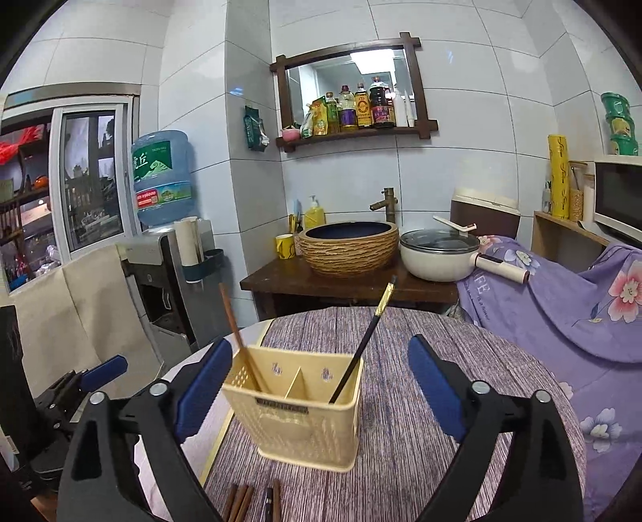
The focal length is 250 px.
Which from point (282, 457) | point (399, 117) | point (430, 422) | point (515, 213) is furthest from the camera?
point (399, 117)

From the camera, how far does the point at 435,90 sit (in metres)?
0.812

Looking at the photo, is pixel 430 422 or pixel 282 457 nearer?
pixel 282 457

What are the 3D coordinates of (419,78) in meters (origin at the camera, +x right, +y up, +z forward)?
(0.444, 0.865, 0.789)

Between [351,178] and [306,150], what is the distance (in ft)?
0.894

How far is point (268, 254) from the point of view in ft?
3.725

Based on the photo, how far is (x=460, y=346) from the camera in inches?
16.99

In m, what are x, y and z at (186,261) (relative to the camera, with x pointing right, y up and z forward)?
(-0.488, 0.035, 0.804)

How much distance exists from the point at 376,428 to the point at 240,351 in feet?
0.723

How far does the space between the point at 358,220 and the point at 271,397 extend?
1.063 metres

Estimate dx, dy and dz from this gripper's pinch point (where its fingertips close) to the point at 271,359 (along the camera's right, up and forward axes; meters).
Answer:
(-0.058, -0.067, 0.143)

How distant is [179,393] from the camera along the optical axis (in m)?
0.070

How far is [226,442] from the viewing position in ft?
0.930

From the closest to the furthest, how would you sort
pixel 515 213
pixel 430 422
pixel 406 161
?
pixel 430 422 < pixel 515 213 < pixel 406 161

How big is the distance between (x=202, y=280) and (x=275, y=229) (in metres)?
0.453

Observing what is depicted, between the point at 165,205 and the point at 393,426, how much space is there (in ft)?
3.240

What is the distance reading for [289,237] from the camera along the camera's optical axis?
1151 millimetres

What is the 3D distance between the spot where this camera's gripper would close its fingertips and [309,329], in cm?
44.7

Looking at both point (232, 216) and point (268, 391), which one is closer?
point (268, 391)

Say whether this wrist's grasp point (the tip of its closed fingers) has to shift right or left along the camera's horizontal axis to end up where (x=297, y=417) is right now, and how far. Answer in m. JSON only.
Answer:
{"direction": "left", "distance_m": 0.022}

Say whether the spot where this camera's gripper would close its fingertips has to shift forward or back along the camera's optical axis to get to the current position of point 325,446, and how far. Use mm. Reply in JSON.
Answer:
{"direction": "forward", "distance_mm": 87}

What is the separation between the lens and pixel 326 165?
112.9 centimetres

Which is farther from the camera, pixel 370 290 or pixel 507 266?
pixel 370 290

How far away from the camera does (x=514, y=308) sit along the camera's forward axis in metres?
0.535

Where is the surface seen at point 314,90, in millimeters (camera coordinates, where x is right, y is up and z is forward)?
(-32, 920, 1013)

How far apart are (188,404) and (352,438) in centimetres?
21.1

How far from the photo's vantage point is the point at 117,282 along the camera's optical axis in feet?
2.709
